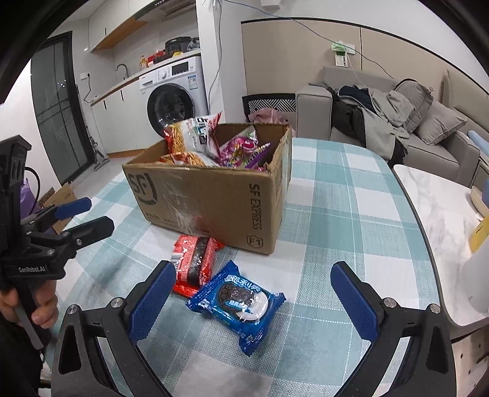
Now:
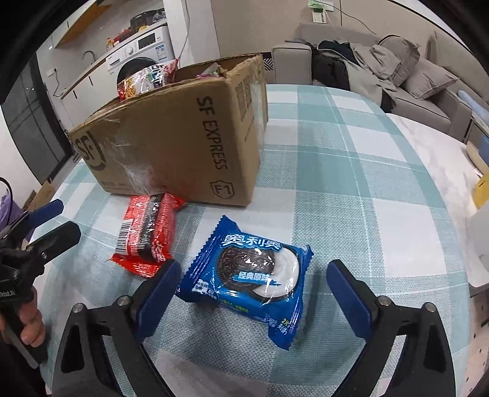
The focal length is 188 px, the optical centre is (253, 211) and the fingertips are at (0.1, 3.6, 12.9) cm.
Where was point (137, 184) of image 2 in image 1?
[183, 224]
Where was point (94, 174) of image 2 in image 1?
[139, 204]
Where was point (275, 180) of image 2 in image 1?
[292, 235]
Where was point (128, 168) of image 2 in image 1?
[179, 211]
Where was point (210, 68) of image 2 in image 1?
[246, 130]
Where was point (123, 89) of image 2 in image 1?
[170, 133]
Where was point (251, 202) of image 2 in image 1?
[273, 252]
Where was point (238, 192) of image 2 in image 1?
[265, 245]
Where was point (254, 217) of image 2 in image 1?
[273, 263]
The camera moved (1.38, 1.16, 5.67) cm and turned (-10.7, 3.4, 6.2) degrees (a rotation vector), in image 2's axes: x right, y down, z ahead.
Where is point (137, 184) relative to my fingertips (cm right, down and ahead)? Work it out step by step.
Same point in image 1: (183, 224)
Lens distortion: too large to triangulate
Estimated depth ≈ 15.4 cm
Right of the camera ≈ -11.2 cm
Down from the camera ≈ -2.6 cm
Offset = (right, down, depth) - fingertips = (-11.2, -2.6, 15.4) - (0.1, 3.6, 12.9) = (-11.3, -6.2, 2.5) cm
Between the fingers? no
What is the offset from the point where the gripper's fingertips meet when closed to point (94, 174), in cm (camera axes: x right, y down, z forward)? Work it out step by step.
Same point in image 1: (139, 204)
Lens distortion: too large to triangulate
Estimated depth ≈ 16.0 cm
Right of the camera ≈ -19.0 cm
Down from the camera ≈ -4.4 cm
Offset = (right, down, depth) - fingertips = (-19.0, -4.4, 16.0) - (0.1, 3.6, 12.9) = (-19.1, -8.0, 3.1) cm
Between the fingers? no
